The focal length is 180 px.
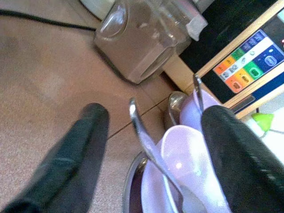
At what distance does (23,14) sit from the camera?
23.7cm

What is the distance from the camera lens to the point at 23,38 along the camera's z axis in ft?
0.70

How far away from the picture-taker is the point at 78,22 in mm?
325

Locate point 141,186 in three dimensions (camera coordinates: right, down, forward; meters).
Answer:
(-0.001, 0.064, 0.144)

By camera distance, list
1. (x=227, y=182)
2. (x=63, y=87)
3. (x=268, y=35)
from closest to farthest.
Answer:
(x=227, y=182)
(x=63, y=87)
(x=268, y=35)

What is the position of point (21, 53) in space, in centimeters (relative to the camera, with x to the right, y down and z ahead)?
(-13.4, -5.9, 19.6)

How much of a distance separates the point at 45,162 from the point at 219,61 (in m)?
0.35

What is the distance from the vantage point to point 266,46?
308 mm

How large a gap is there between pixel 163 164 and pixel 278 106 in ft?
1.65

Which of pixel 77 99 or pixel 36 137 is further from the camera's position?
pixel 77 99

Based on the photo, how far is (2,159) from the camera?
5.04 inches

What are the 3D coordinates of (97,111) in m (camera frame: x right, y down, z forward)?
(-0.023, 0.002, 0.091)

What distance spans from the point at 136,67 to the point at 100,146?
206 mm

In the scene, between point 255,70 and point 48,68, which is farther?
point 255,70

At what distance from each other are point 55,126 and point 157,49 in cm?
16.7

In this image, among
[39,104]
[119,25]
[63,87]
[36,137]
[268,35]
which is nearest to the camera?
[36,137]

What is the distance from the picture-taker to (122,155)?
200mm

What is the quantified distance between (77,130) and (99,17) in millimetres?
362

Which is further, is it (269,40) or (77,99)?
(269,40)

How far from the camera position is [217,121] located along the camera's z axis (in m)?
0.09

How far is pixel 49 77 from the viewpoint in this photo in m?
0.20

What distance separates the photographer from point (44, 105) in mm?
175

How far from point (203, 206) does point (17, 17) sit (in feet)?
1.04
